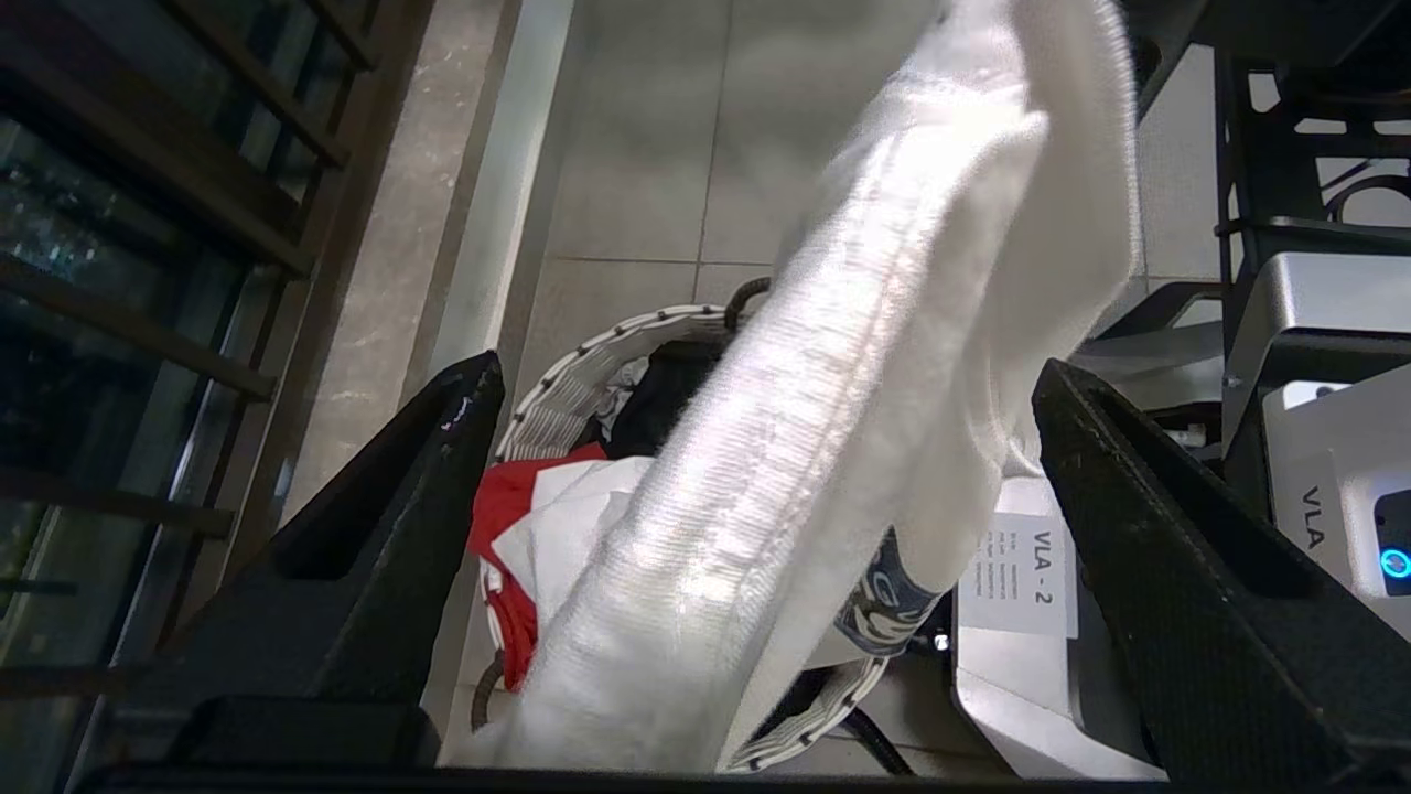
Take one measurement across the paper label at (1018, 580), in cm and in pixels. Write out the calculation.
Real size ~ 9.8 cm
Edge pixels: (1015, 631), (1023, 515)
Size in the image = sqrt((1023 - 1015)**2 + (631 - 515)**2) = 116 px
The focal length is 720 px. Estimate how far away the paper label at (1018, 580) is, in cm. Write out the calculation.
Depth = focal length * real size / size in the image = 720 * 9.8 / 116 = 60.8 cm
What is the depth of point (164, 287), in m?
0.619
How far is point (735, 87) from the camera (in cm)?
111.1
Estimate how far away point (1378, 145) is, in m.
0.465
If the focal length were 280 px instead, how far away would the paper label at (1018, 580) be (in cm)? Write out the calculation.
Depth = focal length * real size / size in the image = 280 * 9.8 / 116 = 23.7 cm
